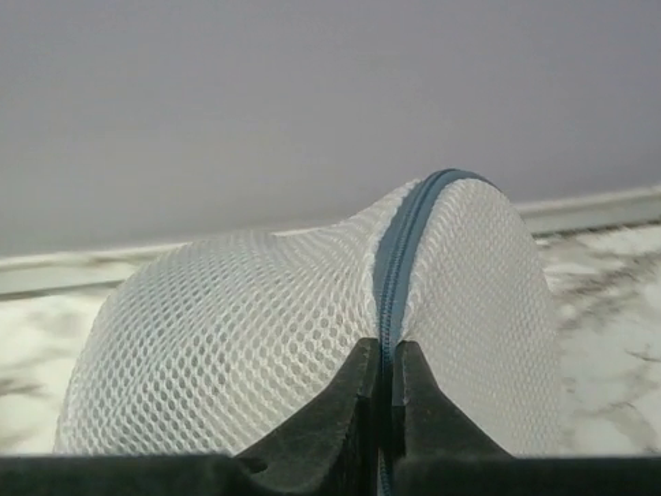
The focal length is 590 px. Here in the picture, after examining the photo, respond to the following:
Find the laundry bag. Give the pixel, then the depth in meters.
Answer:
(310, 328), 0.149 meters

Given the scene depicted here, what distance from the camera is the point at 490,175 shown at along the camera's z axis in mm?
462

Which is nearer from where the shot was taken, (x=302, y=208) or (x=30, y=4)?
(x=30, y=4)

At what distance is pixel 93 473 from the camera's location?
0.115 ft

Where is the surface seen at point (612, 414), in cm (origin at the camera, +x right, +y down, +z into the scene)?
(20.2, 11.9, 39.5)

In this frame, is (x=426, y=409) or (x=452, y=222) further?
(x=452, y=222)

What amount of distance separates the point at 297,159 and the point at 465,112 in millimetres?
123

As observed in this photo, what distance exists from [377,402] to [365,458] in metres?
0.024

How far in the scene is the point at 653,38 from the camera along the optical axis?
13.59 inches

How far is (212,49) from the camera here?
0.347 metres

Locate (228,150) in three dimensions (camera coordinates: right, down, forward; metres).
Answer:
(-0.068, -0.066, 0.424)

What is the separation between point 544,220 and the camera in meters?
0.480

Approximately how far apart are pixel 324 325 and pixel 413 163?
313 millimetres

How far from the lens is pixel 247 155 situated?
0.428m

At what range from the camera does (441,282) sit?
157 millimetres

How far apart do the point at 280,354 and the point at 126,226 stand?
0.385 m

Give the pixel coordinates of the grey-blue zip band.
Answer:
(399,239)

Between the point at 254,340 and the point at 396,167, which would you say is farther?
the point at 396,167

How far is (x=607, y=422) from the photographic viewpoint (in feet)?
1.290
